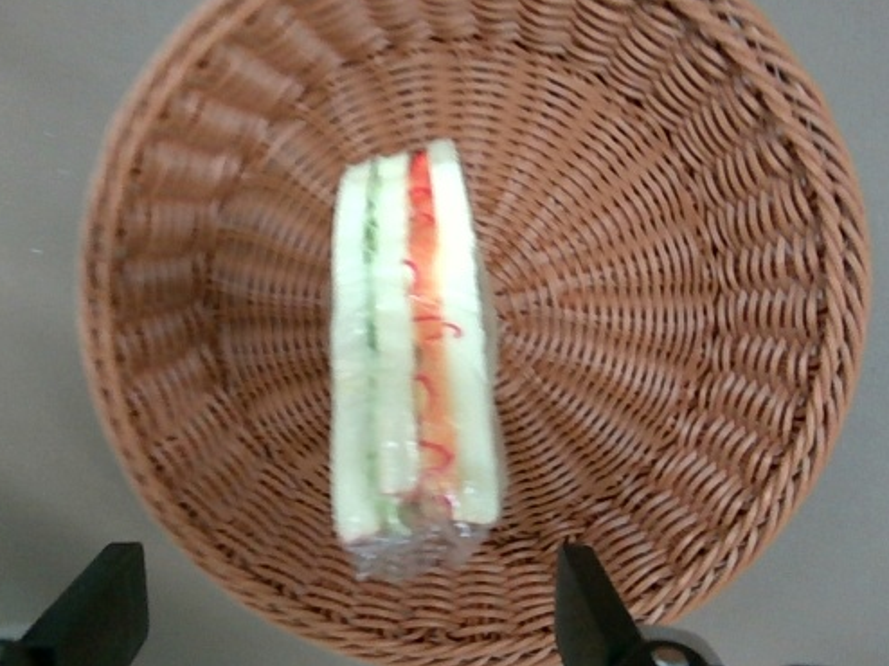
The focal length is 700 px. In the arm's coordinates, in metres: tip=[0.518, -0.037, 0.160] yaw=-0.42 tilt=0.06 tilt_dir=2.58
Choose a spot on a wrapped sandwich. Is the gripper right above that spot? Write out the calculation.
Wrapped sandwich: at (413, 377)
Where the gripper would land: (371, 496)
Error right in the picture: about 0.011 m
Error up in the picture: about 0.031 m
Picture right, in the arm's axes = (cos(yaw), sin(yaw)) = (cos(-0.42), sin(-0.42)) = (0.913, -0.408)
Picture up, in the arm's axes = (-sin(yaw), cos(yaw)) = (0.408, 0.913)
Move = error right * picture right + error up * picture up = 0.011 * (0.913, -0.408) + 0.031 * (0.408, 0.913) = (0.023, 0.024) m
Target = tip + move = (0.518, -0.037) + (0.023, 0.024) = (0.541, -0.013) m
Distance to move = sqrt(0.023^2 + 0.024^2) = 0.033 m
Lined up (within 0.02 m)? 0.033 >= 0.02, so no
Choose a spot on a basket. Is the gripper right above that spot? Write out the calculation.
Basket: at (672, 251)
Where the gripper would land: (371, 496)
Error right in the picture: about 0.115 m
Error up in the picture: about 0.063 m
Picture right, in the arm's axes = (cos(yaw), sin(yaw)) = (cos(-0.42), sin(-0.42)) = (0.913, -0.408)
Picture up, in the arm's axes = (-sin(yaw), cos(yaw)) = (0.408, 0.913)
Move = error right * picture right + error up * picture up = 0.115 * (0.913, -0.408) + 0.063 * (0.408, 0.913) = (0.131, 0.011) m
Target = tip + move = (0.518, -0.037) + (0.131, 0.011) = (0.649, -0.026) m
Distance to move = sqrt(0.131^2 + 0.011^2) = 0.131 m
Lined up (within 0.02 m)? 0.131 >= 0.02, so no
